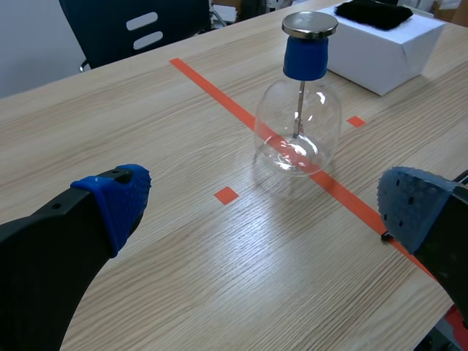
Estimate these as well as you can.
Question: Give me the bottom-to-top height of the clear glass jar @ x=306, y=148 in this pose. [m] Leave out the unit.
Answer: 0.099

